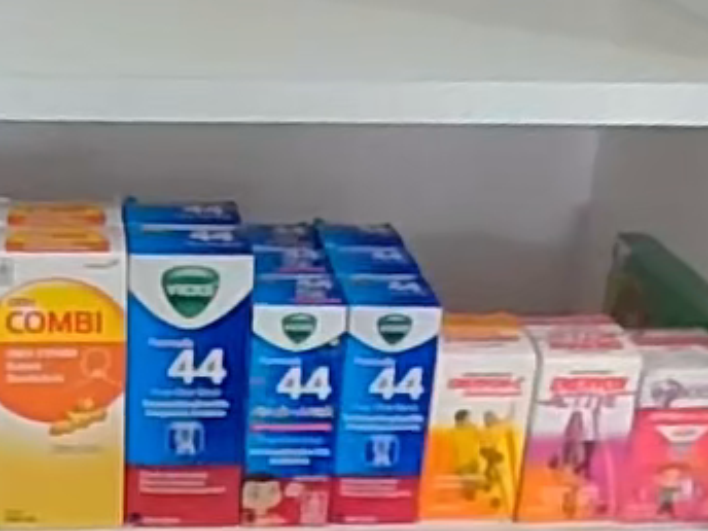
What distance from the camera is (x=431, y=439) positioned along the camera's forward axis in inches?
22.75

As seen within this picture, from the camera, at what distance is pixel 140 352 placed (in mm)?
529

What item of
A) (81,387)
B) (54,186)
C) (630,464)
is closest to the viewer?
(81,387)

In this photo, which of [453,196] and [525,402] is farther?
[453,196]

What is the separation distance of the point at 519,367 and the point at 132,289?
183 millimetres

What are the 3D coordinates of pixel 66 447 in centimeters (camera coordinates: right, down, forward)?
(-13.0, 8.3, 53.9)

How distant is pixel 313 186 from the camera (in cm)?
79.0

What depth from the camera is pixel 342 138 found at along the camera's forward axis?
0.78m

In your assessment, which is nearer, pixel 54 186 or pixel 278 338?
pixel 278 338

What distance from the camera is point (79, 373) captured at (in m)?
0.53

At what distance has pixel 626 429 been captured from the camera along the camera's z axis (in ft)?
1.94

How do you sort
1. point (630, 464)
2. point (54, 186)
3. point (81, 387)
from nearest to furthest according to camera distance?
point (81, 387)
point (630, 464)
point (54, 186)

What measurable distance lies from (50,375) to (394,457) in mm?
166

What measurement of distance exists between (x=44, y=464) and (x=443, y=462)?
18.7cm

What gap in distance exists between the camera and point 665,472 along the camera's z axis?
602mm

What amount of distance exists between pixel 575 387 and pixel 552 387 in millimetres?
11

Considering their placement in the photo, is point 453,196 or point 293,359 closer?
point 293,359

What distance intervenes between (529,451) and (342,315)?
0.12 m

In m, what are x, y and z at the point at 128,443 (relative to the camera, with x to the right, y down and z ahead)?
(-0.103, 0.081, 0.544)

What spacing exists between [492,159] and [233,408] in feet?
1.06

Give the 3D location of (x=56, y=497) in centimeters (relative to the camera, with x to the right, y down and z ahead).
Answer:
(-13.7, 10.8, 54.8)

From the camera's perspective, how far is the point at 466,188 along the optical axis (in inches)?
31.96

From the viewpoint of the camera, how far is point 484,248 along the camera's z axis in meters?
0.82
